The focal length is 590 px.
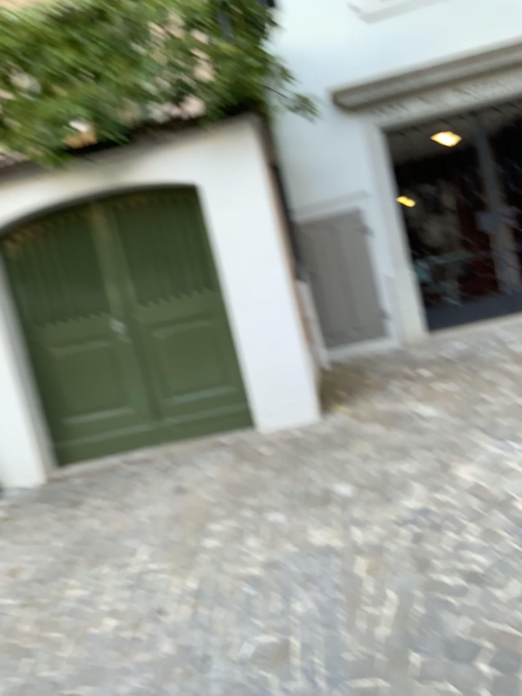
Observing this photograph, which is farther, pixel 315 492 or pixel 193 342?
pixel 193 342

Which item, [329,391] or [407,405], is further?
[329,391]

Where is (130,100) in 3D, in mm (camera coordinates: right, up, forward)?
(-836, 1552, 3803)

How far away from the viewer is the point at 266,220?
3971 millimetres

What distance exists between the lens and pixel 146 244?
425cm

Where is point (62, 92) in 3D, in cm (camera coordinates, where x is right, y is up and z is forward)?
(-125, 157, 371)

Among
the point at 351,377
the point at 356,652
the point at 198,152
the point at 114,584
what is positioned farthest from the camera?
the point at 351,377

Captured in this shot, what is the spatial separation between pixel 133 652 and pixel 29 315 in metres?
2.90

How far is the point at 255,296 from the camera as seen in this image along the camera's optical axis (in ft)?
13.2

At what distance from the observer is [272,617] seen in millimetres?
2102

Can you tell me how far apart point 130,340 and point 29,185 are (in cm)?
127

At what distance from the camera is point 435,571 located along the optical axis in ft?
6.97

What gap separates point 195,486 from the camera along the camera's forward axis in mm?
3354

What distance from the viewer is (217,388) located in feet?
14.2

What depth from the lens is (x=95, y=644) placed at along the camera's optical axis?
2.21m

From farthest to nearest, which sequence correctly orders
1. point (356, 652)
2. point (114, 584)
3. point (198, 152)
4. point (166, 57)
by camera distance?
point (198, 152)
point (166, 57)
point (114, 584)
point (356, 652)

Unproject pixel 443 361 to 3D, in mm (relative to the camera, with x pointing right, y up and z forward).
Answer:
(1363, -157, 4363)

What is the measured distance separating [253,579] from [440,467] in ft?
3.49

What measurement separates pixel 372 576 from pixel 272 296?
87.0 inches

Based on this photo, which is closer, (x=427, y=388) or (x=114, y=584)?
(x=114, y=584)

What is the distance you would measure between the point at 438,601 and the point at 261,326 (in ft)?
7.74

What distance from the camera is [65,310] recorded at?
4.36 metres

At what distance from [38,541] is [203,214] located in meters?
2.28
